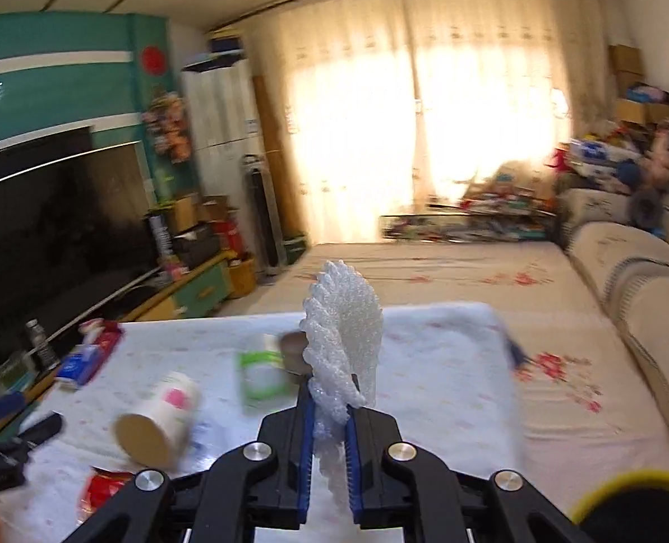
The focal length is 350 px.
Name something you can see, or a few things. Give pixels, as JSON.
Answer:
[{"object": "yellow-rimmed bin", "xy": [667, 539]}, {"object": "white foam net sleeve", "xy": [344, 349]}]

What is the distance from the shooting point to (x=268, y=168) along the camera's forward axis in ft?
8.050

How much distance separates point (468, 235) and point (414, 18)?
5.755ft

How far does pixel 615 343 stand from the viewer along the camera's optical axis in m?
0.991

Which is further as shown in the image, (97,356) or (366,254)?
(366,254)

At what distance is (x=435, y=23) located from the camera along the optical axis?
81.14 inches

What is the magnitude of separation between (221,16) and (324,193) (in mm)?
1973

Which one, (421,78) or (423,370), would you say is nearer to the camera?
(423,370)

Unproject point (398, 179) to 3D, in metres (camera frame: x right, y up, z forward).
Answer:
(0.516, 0.748, 2.678)

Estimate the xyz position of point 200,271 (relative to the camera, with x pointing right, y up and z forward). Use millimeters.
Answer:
(-818, 9, 2004)

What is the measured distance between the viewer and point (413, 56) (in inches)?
88.11

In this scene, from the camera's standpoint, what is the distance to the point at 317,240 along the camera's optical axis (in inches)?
119.74

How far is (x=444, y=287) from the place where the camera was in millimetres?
1694

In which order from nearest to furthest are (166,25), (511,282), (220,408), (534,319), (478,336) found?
1. (220,408)
2. (478,336)
3. (534,319)
4. (511,282)
5. (166,25)

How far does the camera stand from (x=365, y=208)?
2836mm

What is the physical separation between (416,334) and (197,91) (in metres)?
2.602

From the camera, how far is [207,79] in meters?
2.214

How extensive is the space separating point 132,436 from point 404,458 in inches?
11.12
